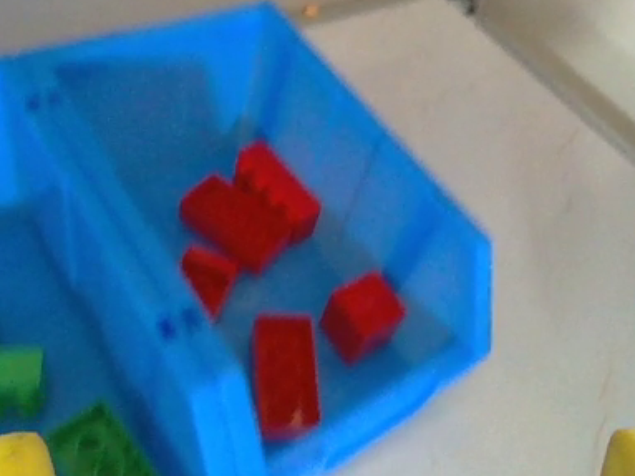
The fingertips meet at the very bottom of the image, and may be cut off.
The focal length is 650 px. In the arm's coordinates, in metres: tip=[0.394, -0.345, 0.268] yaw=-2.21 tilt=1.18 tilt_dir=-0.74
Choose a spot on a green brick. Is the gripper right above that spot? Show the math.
Green brick: pixel (110, 473)
Where the gripper would land: below the picture
Error right in the picture ≈ -0.048 m
Error up in the picture ≈ 0.074 m
Picture right, in the arm's axes = (cos(yaw), sin(yaw)) = (cos(-2.21), sin(-2.21)) = (-0.597, -0.803)
Picture up, in the arm's axes = (-sin(yaw), cos(yaw)) = (0.803, -0.597)
Move = error right * picture right + error up * picture up = -0.048 * (-0.597, -0.803) + 0.074 * (0.803, -0.597) = (0.088, -0.006) m
Goal = tip + move = (0.394, -0.345) + (0.088, -0.006) = (0.482, -0.351) m
Length of the move = sqrt(0.088^2 + (-0.006)^2) = 0.088 m
Lined up (within 0.02 m)? 0.088 >= 0.02, so no
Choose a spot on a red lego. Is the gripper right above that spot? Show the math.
Red lego: pixel (365, 314)
Where the gripper would land: below the picture
Error right in the picture ≈ 0.071 m
Error up in the picture ≈ 0.163 m
Picture right, in the arm's axes = (cos(yaw), sin(yaw)) = (cos(-2.21), sin(-2.21)) = (-0.597, -0.803)
Picture up, in the arm's axes = (-sin(yaw), cos(yaw)) = (0.803, -0.597)
Move = error right * picture right + error up * picture up = 0.071 * (-0.597, -0.803) + 0.163 * (0.803, -0.597) = (0.089, -0.154) m
Goal = tip + move = (0.394, -0.345) + (0.089, -0.154) = (0.483, -0.499) m
Length of the move = sqrt(0.089^2 + (-0.154)^2) = 0.178 m
Lined up (within 0.02 m)? 0.178 >= 0.02, so no
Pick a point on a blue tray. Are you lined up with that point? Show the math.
Blue tray: pixel (25, 178)
Where the gripper would land: below the picture
Error right in the picture ≈ -0.123 m
Error up in the picture ≈ 0.218 m
Picture right, in the arm's axes = (cos(yaw), sin(yaw)) = (cos(-2.21), sin(-2.21)) = (-0.597, -0.803)
Picture up, in the arm's axes = (-sin(yaw), cos(yaw)) = (0.803, -0.597)
Move = error right * picture right + error up * picture up = -0.123 * (-0.597, -0.803) + 0.218 * (0.803, -0.597) = (0.248, -0.031) m
Goal = tip + move = (0.394, -0.345) + (0.248, -0.031) = (0.642, -0.376) m
Length of the move = sqrt(0.248^2 + (-0.031)^2) = 0.250 m
Lined up (within 0.02 m)? 0.250 >= 0.02, so no
